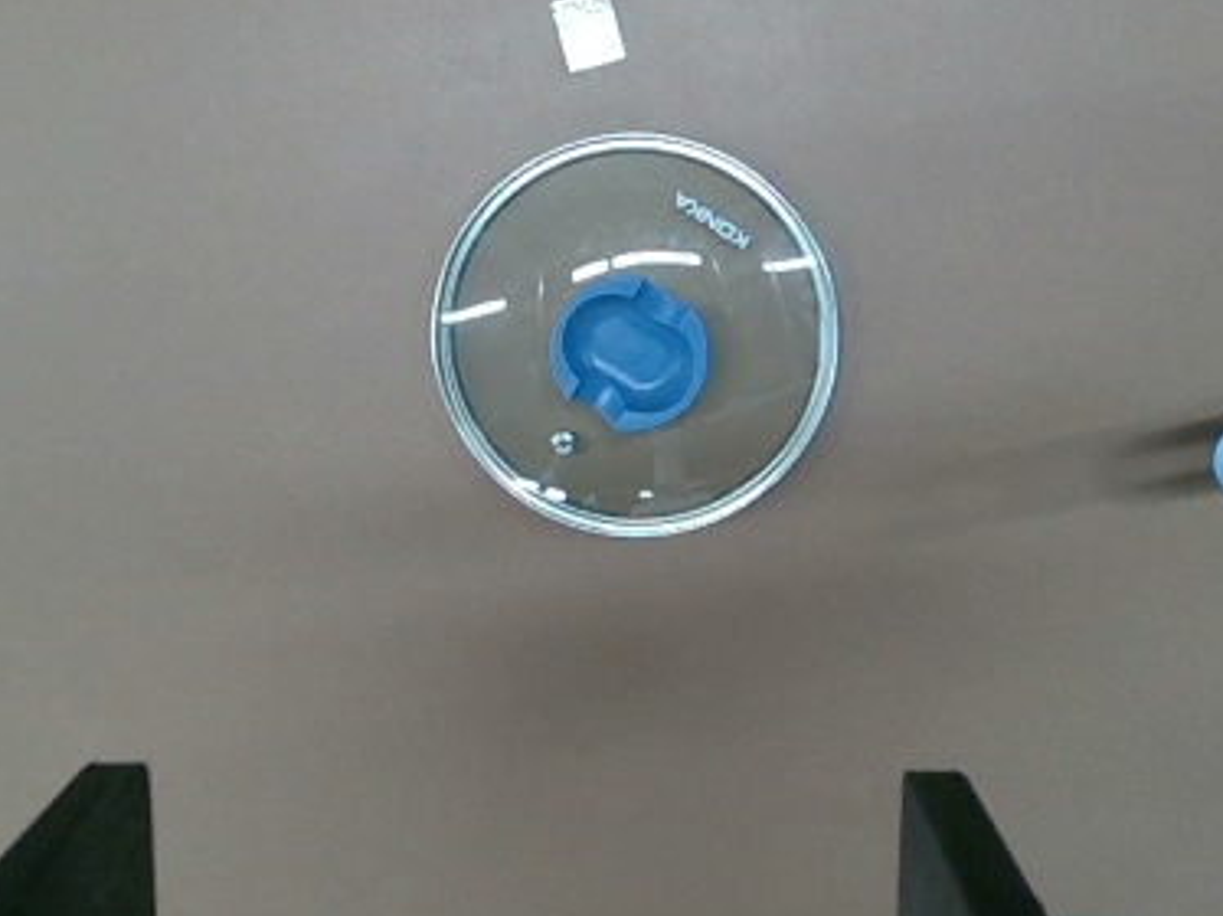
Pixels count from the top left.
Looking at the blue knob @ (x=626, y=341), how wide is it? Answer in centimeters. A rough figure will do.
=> 6
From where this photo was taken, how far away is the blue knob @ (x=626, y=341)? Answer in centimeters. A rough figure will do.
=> 49
